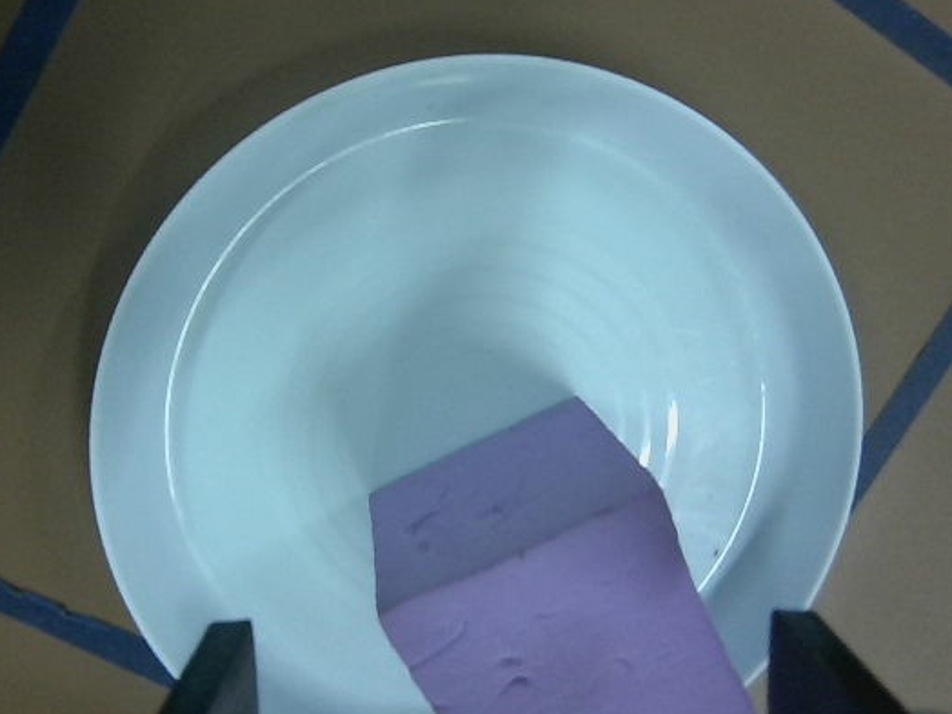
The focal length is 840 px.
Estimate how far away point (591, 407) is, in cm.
21.4
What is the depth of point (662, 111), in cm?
19.6
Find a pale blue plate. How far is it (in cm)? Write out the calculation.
Pixel: (476, 406)
Edge pixels: (96, 511), (841, 292)
Size in pixels = √((841 - 96)² + (511 - 292)²) = 777 px
Actual size ≈ 18.7 cm
Depth = focal length · actual size / size in pixels = 840 · 18.7 / 777 = 20.2 cm
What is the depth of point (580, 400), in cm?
21.1
